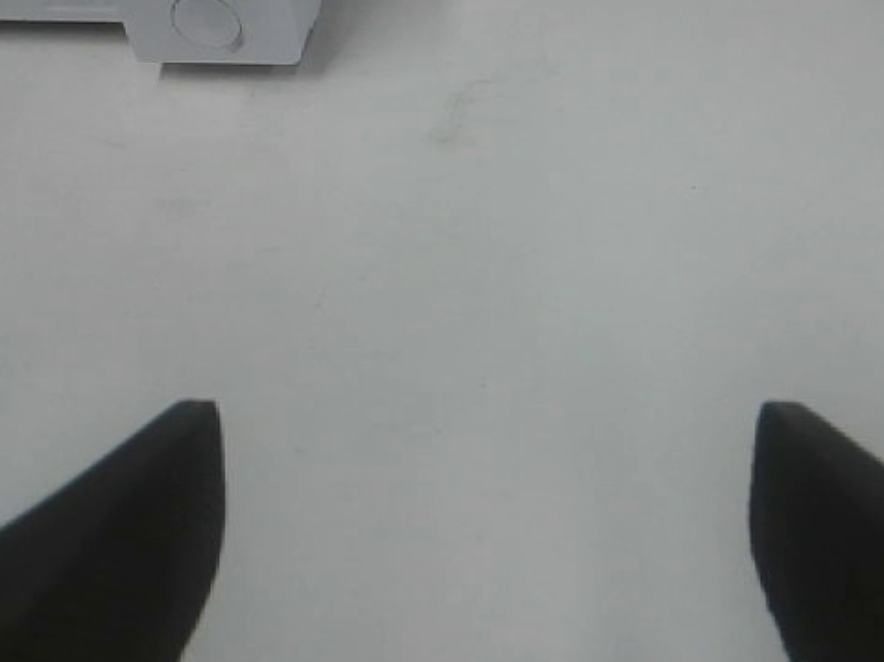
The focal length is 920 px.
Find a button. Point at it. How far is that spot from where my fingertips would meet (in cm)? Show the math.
Where the fingertips would meet: at (492, 465), depth ≈ 12.0 cm
Button: at (205, 21), depth ≈ 49.5 cm
Ahead = object depth − fingertip depth = 49.5 − 12.0 = 37.5 cm
Right of the fingertips ≈ -15.3 cm
Down from the fingertips ≈ -14.1 cm
Total distance = √(ahead² + right² + down²) = √(37.5² + (-15.3)² + (-14.1)²) = 42.9 cm
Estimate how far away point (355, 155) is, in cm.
49.0
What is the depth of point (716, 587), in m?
0.339
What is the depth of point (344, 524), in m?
0.358
